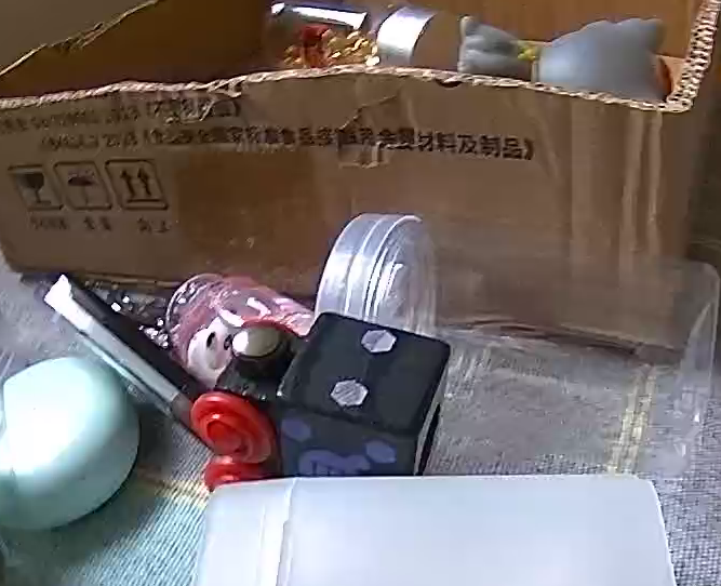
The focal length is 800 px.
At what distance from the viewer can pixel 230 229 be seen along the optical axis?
0.821 ft

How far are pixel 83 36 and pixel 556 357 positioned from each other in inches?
9.70

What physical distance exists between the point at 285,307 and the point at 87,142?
0.094 meters

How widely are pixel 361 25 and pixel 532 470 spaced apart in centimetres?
22.7

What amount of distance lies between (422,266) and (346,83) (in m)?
0.051

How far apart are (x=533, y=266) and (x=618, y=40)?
0.105 meters

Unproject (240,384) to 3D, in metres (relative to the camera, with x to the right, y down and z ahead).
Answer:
(-0.025, 0.018, 0.164)

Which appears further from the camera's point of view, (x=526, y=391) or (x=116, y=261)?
(x=116, y=261)

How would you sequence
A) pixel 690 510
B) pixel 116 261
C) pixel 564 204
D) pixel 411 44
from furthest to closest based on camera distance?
1. pixel 411 44
2. pixel 116 261
3. pixel 564 204
4. pixel 690 510

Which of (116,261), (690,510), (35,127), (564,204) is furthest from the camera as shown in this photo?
(116,261)

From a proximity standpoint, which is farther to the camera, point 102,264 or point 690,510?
point 102,264

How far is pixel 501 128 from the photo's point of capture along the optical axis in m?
0.193

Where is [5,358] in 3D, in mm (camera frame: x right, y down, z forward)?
(-126, 18, 268)

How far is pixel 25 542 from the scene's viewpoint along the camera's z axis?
197 mm

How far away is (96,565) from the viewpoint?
187 millimetres

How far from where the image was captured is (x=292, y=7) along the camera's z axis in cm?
36.8

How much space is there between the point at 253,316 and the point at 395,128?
0.203 feet

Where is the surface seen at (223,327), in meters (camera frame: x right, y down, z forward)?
(-0.037, 0.008, 0.215)

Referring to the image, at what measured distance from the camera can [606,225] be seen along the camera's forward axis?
19.6cm

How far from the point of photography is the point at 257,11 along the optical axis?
44.0 centimetres

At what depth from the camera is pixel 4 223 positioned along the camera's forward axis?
11.52 inches

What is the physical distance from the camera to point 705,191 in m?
0.295
